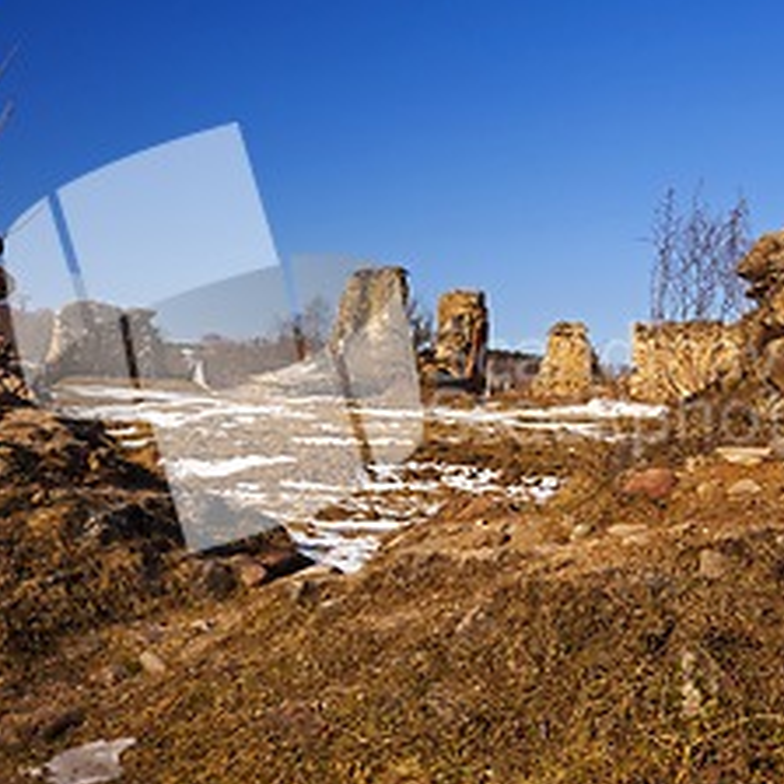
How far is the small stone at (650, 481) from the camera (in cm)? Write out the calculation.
Edge pixels: (621, 483), (678, 483)
Actual span ≈ 26.3 cm
Span in pixels = 678 - 621 = 57 px
Focal length ≈ 1050 px
Depth = focal length × actual span / span in pixels = 1050 × 26.3 / 57 = 484.5 cm
